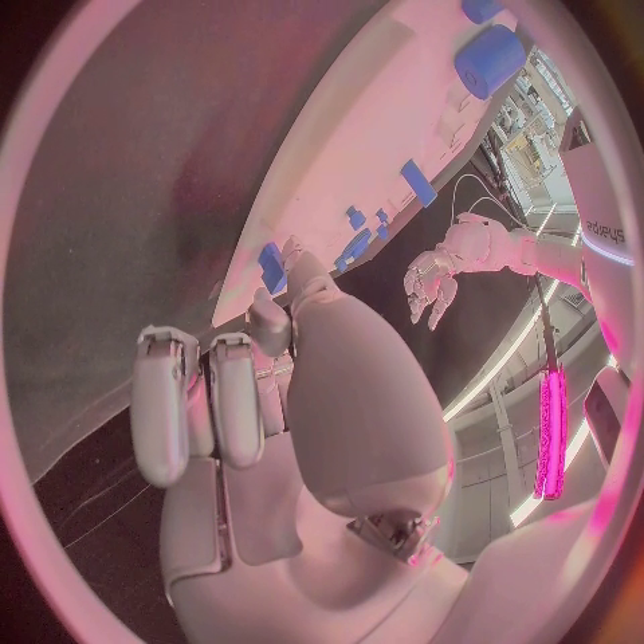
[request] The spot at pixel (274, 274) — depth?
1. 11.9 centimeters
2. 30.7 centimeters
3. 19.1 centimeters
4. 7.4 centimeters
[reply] 1
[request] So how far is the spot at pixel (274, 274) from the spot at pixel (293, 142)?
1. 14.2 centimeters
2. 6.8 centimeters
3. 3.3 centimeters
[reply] 2
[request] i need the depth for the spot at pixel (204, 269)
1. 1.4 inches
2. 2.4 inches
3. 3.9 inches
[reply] 3
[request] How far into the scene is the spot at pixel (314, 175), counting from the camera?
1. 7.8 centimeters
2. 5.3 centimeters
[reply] 1
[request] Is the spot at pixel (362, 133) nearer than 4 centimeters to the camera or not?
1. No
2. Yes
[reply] 1
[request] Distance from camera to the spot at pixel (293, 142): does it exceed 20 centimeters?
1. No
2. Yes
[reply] 1
